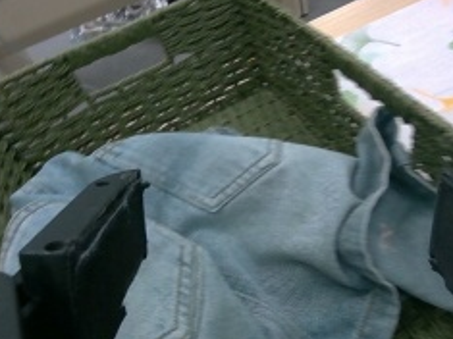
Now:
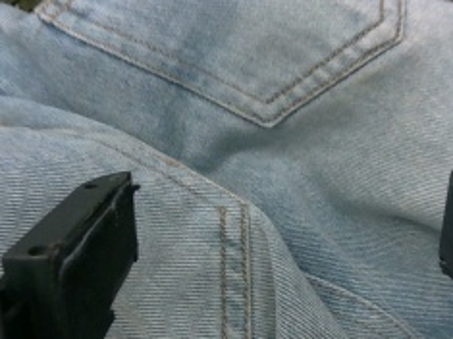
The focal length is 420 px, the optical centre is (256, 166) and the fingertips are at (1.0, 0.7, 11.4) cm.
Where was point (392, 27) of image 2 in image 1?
[273, 156]
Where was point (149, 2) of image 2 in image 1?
[152, 148]
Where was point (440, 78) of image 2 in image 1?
[298, 180]
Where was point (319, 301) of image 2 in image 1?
[240, 304]
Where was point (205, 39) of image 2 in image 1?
[181, 166]
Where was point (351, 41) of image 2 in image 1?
[254, 164]
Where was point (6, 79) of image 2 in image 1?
[68, 191]
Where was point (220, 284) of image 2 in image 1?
[177, 284]
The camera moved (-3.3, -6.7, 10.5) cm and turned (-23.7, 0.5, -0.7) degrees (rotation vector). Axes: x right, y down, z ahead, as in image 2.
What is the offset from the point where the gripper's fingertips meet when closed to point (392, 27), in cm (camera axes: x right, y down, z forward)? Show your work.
Same point in image 1: (273, 156)
Lens distortion: small
Without the rotation = (273, 156) rotated by (23.7, -0.5, 0.7) degrees = (272, -30)
Shift in x = 272 - 392 = -120 px
Pixels from centre = 272 - 256 = 16 px
Depth = (focal length · move right - pixels from centre · move ahead) / shift = (420 · (-3.3) - 16 · 10.5) / (-120) = (-1386 - 168) / (-120) = -1554 / (-120) = 12.9 cm
Right of the camera = (x - centre x) · depth / focal length = (392 - 256) · 12.9 / 420 = 4.2 cm
Down from the camera = (y - centre y) · depth / focal length = (27 - 166) · 12.9 / 420 = -4.3 cm
Offset = (right, down, depth) - fingertips = (4.2, -4.3, 12.9) - (1.0, 0.7, 11.4) = (3.2, -5.0, 1.5) cm
Between the fingers? no
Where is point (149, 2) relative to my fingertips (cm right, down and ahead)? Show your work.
Same point in image 1: (152, 148)
Lens distortion: small
Without the rotation = (152, 148) rotated by (23.7, -0.5, 0.7) degrees = (137, -42)
Shift in y = -42 - 2 = -44 px
Pixels from centre = -42 - 166 = -208 px
Depth = (focal length · move down - pixels from centre · move ahead) / shift = (420 · (-6.7) - (-208) · 10.5) / (-44) = (-2814 - (-2184)) / (-44) = -630 / (-44) = 14.3 cm
Right of the camera = (x - centre x) · depth / focal length = (149 - 256) · 14.3 / 420 = -3.6 cm
Down from the camera = (y - centre y) · depth / focal length = (2 - 166) · 14.3 / 420 = -5.6 cm
Offset = (right, down, depth) - fingertips = (-3.6, -5.6, 14.3) - (1.0, 0.7, 11.4) = (-4.6, -6.3, 2.9) cm
Between the fingers? no
